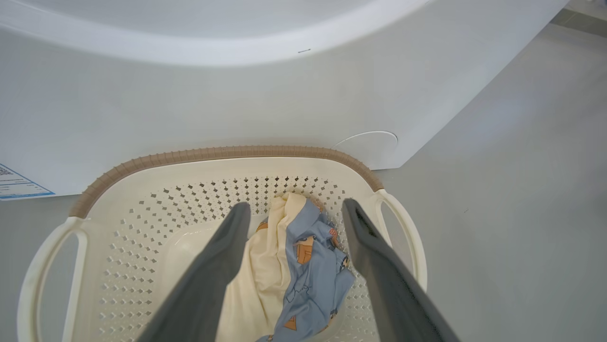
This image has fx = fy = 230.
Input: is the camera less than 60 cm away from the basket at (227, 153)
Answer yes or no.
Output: yes
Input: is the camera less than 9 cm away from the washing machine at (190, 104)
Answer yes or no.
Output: no
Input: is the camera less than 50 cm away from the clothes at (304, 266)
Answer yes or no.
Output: yes
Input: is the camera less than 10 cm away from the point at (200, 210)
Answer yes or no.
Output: no
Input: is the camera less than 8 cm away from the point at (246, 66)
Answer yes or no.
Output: no
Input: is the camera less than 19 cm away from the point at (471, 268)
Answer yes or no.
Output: no
